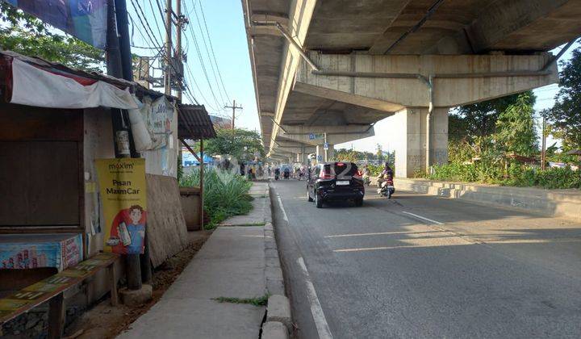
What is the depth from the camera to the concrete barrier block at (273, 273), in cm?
635.2
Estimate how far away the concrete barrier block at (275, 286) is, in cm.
562.1
